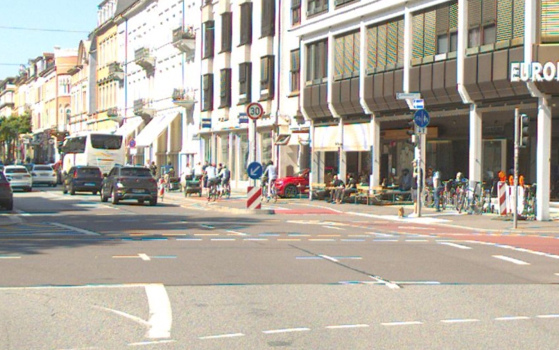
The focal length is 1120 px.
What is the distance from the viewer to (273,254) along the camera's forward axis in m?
19.5

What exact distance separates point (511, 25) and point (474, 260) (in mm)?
18353

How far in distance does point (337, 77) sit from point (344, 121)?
197 cm

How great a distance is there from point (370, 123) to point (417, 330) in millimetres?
37274

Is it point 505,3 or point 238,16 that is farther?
point 238,16

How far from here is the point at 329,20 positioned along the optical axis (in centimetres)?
5075

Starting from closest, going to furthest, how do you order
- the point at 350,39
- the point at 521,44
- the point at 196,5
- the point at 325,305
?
the point at 325,305 < the point at 521,44 < the point at 350,39 < the point at 196,5

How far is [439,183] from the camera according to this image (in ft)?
135

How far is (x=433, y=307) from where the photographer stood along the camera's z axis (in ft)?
42.4

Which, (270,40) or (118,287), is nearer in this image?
(118,287)

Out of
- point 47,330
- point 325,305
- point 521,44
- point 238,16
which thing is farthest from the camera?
point 238,16

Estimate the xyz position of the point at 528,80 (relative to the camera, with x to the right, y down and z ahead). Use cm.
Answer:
(778, -281, 3446)

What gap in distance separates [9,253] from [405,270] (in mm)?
6702

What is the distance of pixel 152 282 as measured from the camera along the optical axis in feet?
50.1

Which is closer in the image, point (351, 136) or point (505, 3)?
point (505, 3)

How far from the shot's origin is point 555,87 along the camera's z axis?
112ft

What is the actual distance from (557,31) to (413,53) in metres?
9.81

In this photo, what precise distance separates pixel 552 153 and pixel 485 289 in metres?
28.7

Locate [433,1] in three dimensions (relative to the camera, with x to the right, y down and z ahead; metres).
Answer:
(5.68, -6.11, 40.98)

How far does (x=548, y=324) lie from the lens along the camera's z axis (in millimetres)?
11793

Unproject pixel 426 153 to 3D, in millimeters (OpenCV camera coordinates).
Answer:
(5728, -823, 43437)

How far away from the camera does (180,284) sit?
15158 millimetres

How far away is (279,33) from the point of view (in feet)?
196
